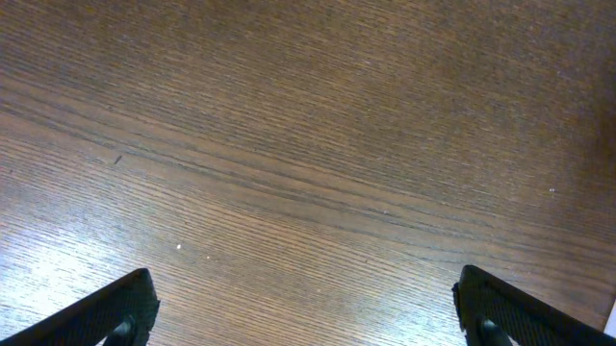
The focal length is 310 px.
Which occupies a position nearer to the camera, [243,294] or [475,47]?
[475,47]

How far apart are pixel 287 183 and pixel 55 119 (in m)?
0.13

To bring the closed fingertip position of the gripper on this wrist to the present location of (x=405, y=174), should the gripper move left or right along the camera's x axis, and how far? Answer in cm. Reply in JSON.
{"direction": "right", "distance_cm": 5.4}

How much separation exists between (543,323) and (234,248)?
149mm

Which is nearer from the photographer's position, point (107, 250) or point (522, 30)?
point (522, 30)

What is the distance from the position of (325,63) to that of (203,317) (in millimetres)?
163

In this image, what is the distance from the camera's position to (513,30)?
0.16m

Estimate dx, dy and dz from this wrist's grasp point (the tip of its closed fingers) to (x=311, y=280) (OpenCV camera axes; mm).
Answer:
(2, 29, 87)

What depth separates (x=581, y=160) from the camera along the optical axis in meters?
0.17

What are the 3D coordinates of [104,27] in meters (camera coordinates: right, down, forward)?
(-0.107, -0.077, 0.162)

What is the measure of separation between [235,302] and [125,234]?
0.07m

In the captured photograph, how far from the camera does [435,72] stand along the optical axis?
0.16 metres

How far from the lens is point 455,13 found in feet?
0.52

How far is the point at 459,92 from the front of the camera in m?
0.16

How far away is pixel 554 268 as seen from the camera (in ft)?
0.59

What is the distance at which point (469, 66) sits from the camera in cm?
16.2

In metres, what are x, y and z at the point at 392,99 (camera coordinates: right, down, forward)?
(0.044, -0.039, 0.165)

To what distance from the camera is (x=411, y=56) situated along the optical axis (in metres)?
0.16

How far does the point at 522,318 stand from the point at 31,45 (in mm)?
239

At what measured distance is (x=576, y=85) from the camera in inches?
6.39

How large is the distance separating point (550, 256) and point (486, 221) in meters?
0.04

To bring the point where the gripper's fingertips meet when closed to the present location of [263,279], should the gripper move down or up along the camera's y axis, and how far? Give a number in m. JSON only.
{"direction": "down", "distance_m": 0.028}

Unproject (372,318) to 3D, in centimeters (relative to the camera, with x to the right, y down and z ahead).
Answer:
(3.8, 8.6, 18.5)

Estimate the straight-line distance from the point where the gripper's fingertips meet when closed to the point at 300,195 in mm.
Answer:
82

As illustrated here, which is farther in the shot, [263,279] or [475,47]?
[263,279]
